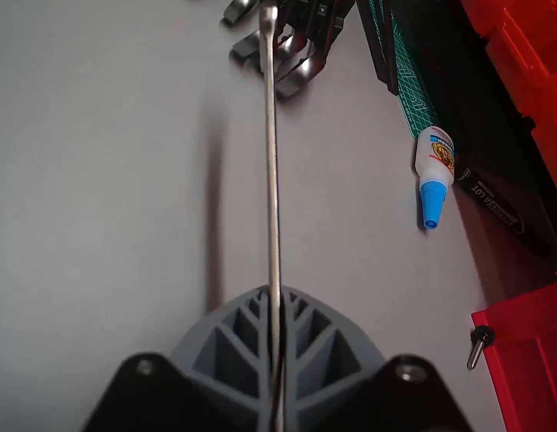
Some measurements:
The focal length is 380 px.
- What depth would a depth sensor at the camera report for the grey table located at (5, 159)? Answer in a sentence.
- The grey table located at (5, 159) appears at a camera distance of 13.2 cm.
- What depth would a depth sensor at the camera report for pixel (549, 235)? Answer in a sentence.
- Pixel (549, 235) appears at a camera distance of 42.1 cm.
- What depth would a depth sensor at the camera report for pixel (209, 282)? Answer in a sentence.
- Pixel (209, 282) appears at a camera distance of 15.9 cm.
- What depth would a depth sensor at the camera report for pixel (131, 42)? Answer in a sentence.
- Pixel (131, 42) appears at a camera distance of 19.3 cm.
